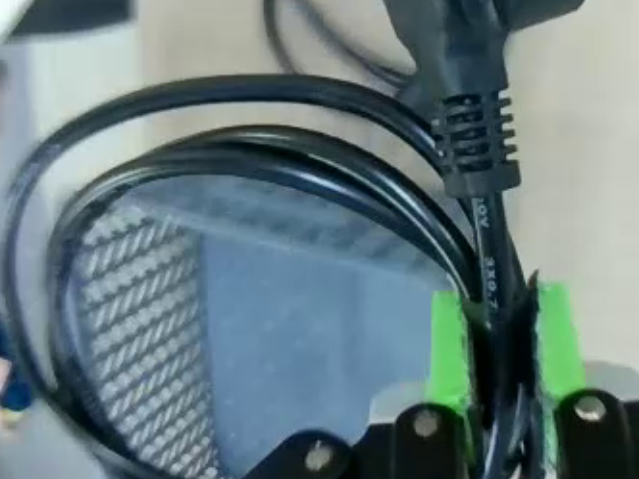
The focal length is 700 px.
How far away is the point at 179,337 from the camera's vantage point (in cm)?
47.7

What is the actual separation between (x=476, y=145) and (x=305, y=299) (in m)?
0.329

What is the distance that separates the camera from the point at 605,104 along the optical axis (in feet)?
1.069

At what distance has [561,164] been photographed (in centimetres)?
34.8

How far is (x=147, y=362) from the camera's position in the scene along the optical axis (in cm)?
45.1

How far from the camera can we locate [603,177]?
340 mm

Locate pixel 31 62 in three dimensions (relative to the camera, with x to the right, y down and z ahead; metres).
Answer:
(-0.820, -0.477, 1.813)

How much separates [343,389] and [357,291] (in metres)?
0.079

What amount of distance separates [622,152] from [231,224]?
19.8 centimetres

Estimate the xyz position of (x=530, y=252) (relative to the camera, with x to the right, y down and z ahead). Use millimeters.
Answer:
(116, 8, 375)

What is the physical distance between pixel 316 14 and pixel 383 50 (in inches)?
1.70

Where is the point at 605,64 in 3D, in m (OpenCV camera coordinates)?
(0.141, -0.086, 0.319)

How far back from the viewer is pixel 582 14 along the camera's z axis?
0.315 metres

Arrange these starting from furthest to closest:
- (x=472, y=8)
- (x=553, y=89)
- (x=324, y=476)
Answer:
(x=553, y=89)
(x=472, y=8)
(x=324, y=476)

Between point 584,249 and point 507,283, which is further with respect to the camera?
point 584,249

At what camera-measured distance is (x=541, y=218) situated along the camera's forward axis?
14.33 inches

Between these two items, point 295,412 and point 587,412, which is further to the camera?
point 295,412

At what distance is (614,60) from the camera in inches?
12.41

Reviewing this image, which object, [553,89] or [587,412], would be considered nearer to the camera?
[587,412]

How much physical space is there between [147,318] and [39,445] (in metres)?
2.502

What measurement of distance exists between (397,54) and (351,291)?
0.493ft

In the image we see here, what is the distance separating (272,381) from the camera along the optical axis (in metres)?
0.496

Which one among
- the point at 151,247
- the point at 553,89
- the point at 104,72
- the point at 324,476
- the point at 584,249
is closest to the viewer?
the point at 324,476
